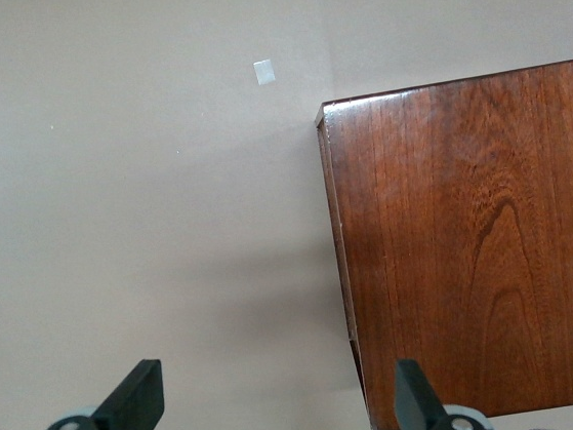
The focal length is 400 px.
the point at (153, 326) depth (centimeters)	61.8
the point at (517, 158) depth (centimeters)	36.1
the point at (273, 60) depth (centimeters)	55.3
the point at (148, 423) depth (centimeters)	13.8
